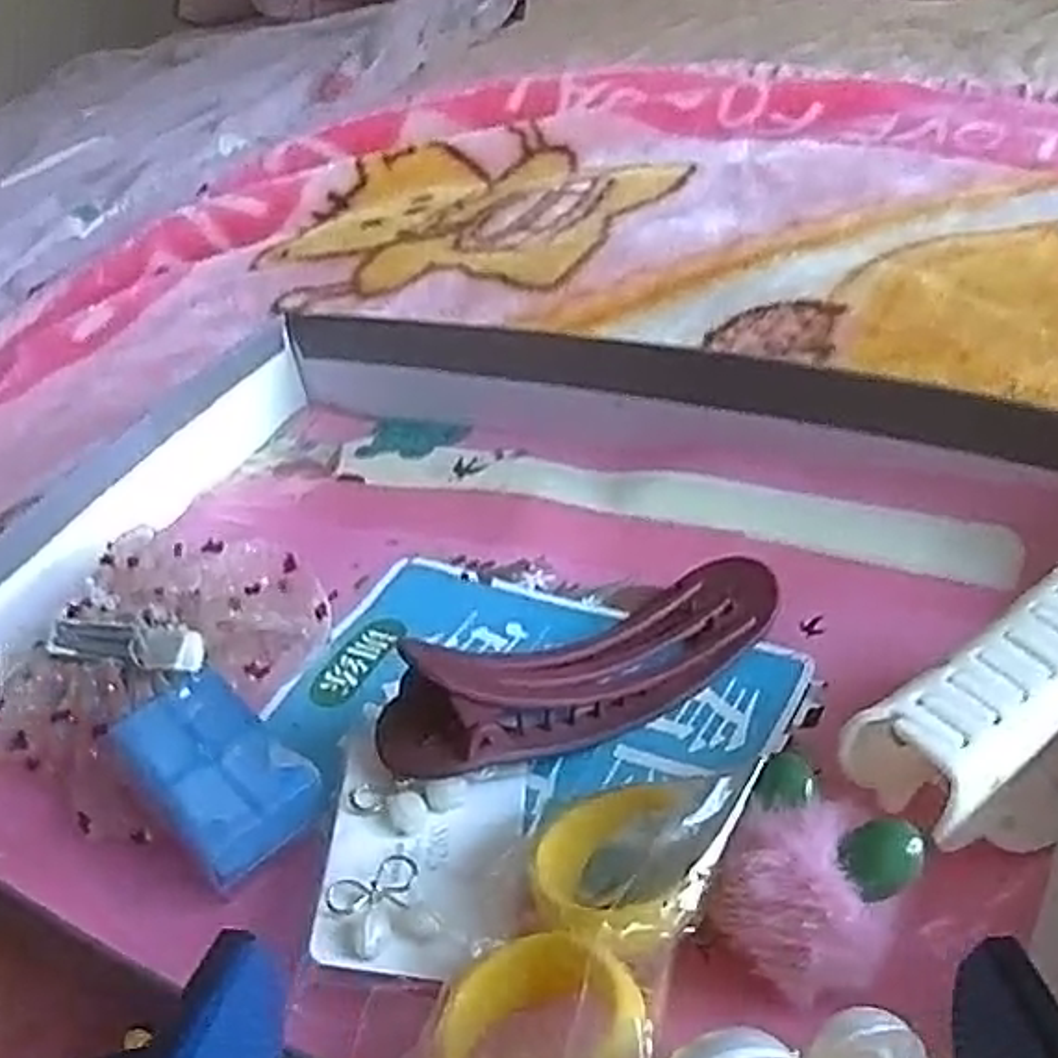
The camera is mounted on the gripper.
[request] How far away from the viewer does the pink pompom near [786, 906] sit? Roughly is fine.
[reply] 19cm
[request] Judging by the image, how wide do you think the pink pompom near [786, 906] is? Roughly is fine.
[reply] 3cm
